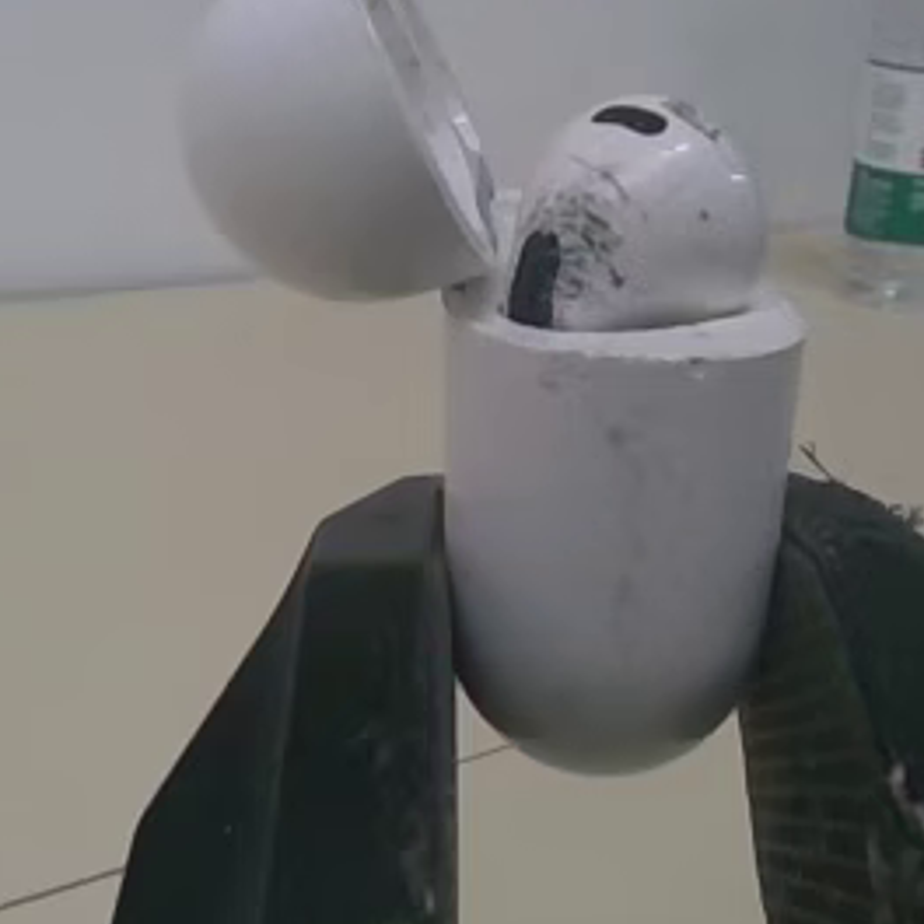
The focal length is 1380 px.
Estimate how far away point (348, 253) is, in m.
0.074
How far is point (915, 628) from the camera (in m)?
0.072
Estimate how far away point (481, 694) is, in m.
0.084
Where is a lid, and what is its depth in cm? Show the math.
Location: (334, 166)
Edges: (200, 200), (451, 75)
Size in the image = sqrt((451 - 200)^2 + (200 - 75)^2) = 280 px
True size: about 1.5 cm
Distance from the camera = focal length * true size / size in the image = 1380 * 1.5 / 280 = 7.4 cm
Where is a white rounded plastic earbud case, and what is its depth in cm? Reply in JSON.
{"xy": [624, 348], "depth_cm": 7.3}
